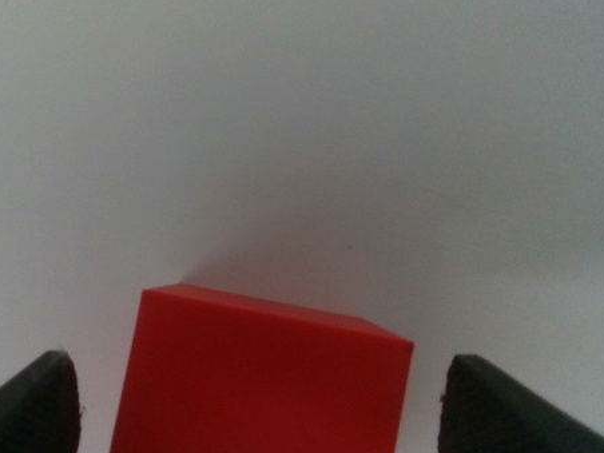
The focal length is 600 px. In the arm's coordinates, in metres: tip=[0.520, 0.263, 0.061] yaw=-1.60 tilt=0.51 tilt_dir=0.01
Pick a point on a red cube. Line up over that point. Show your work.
Red cube: pixel (261, 384)
Where the gripper would land: (255, 401)
Offset right in the picture ≈ 0.000 m
Offset up in the picture ≈ 0.005 m
Picture right, in the arm's axes = (cos(yaw), sin(yaw)) = (cos(-1.60), sin(-1.60)) = (-0.029, -1.000)
Picture up, in the arm's axes = (-sin(yaw), cos(yaw)) = (1.000, -0.029)
Move = offset right * picture right + offset up * picture up = 0.000 * (-0.029, -1.000) + 0.005 * (1.000, -0.029) = (0.005, 0.000) m
New position = tip + move = (0.520, 0.263) + (0.005, 0.000) = (0.525, 0.263) m
Distance to move = sqrt(0.005^2 + 0.000^2) = 0.005 m
Already lined up (within 0.02 m)? 0.005 < 0.02, so yes
